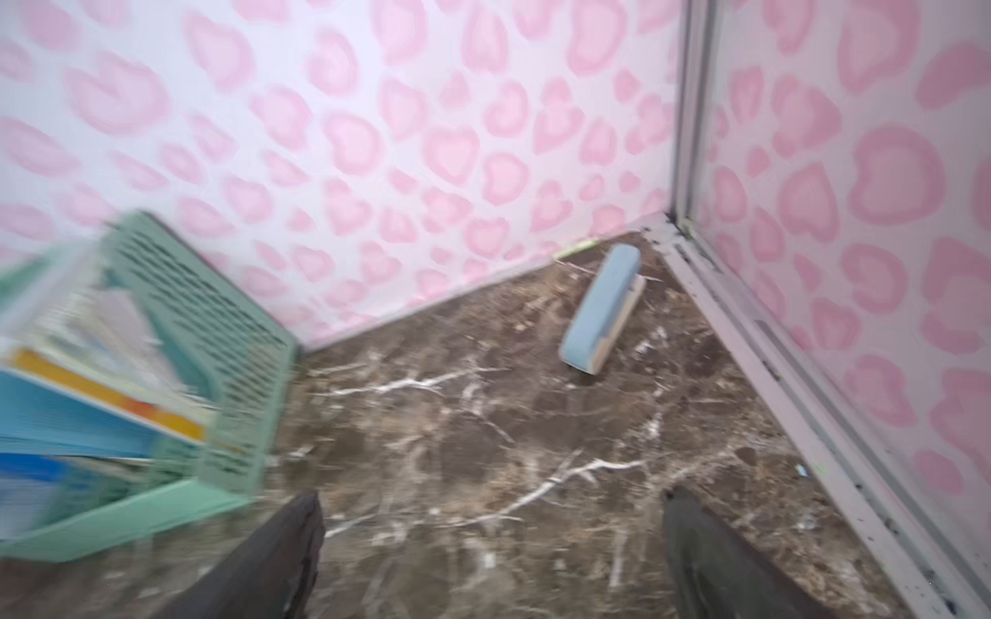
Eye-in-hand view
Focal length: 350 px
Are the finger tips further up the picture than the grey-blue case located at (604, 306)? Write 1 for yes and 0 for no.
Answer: 0
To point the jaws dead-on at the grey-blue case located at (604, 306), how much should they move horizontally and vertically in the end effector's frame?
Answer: right: 124 millimetres; down: 84 millimetres
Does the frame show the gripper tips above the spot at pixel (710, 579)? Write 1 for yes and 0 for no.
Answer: 1
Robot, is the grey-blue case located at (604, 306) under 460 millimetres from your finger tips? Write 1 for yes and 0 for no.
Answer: 1
